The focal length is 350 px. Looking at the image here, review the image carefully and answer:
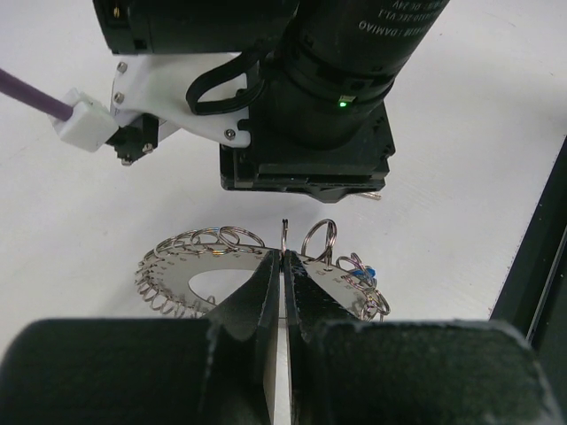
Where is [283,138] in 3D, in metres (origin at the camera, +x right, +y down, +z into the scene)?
(-0.001, -0.040, 0.177)

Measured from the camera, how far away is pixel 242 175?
0.175m

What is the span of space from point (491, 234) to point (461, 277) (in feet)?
0.184

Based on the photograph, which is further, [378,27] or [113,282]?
[113,282]

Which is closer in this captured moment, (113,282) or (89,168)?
(113,282)

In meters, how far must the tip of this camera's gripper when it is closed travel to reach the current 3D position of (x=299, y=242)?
0.154

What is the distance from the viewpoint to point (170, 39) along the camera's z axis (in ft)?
0.334

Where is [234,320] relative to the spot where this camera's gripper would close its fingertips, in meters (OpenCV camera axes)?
(-0.010, 0.005, -0.073)

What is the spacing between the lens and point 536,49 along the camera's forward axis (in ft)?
1.434

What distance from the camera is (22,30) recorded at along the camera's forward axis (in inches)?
16.95

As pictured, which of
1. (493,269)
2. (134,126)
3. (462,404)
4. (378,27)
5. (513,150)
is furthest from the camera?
(513,150)

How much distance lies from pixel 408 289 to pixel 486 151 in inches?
7.12

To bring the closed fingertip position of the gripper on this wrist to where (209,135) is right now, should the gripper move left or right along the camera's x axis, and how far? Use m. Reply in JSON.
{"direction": "left", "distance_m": 0.035}

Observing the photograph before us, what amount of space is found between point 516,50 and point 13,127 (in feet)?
1.942

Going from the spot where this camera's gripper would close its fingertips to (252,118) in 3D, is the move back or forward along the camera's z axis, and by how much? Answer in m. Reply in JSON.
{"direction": "forward", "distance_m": 0.028}

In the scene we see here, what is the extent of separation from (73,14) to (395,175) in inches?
18.02

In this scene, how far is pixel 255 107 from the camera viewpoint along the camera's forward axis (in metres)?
0.179

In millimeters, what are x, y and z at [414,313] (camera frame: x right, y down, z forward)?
(103, 76, 276)

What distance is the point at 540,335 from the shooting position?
0.889 ft

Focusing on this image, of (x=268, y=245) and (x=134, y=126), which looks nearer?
(x=134, y=126)

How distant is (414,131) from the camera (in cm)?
36.7

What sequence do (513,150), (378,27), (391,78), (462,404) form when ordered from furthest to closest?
(513,150) → (391,78) → (378,27) → (462,404)

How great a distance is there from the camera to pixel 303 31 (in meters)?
0.127

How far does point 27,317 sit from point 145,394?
0.307m

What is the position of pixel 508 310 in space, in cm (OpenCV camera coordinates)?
(18.2, 7.5, 28.1)

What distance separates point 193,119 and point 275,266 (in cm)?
8.8

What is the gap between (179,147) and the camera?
1.143ft
